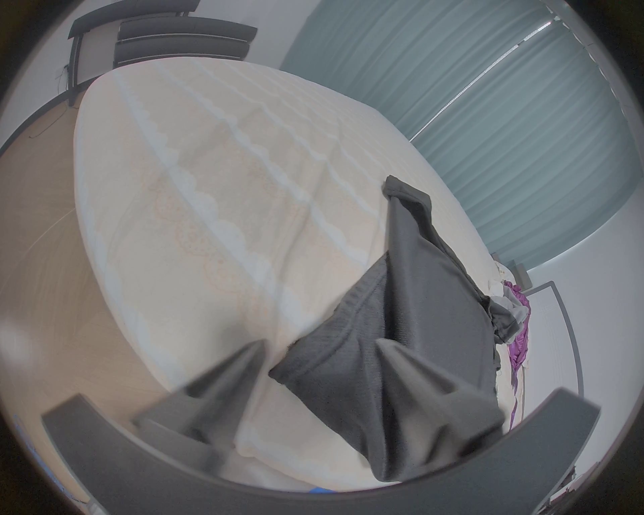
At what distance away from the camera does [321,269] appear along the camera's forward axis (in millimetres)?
126

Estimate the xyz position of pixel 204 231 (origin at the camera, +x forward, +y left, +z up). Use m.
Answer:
(0.094, 0.072, 0.016)

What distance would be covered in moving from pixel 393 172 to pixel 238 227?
0.34 metres

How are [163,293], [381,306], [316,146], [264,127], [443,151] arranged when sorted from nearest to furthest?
1. [163,293]
2. [381,306]
3. [264,127]
4. [316,146]
5. [443,151]

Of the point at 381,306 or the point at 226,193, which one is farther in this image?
the point at 381,306

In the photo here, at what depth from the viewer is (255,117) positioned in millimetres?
169

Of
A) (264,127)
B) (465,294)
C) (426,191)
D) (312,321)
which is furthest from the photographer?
(426,191)

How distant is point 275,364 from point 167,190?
0.13m

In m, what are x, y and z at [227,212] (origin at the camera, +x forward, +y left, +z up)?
(0.107, 0.063, 0.031)

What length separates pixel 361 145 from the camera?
0.31 m

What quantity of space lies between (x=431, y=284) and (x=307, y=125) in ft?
0.96

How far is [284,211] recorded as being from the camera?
132 millimetres

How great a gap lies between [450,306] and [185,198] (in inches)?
13.30

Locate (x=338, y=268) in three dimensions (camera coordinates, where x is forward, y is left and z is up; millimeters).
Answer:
(135, -13, -8)

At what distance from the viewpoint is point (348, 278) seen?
136mm

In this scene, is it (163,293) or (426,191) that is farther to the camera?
(426,191)

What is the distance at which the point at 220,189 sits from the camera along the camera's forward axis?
0.11 metres

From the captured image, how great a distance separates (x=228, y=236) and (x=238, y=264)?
0.02 meters

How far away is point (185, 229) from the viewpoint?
88 mm

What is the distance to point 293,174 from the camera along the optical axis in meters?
0.16

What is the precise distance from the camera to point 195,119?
120 millimetres

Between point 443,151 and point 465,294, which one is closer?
point 465,294

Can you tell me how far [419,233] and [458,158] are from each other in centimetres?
147.3
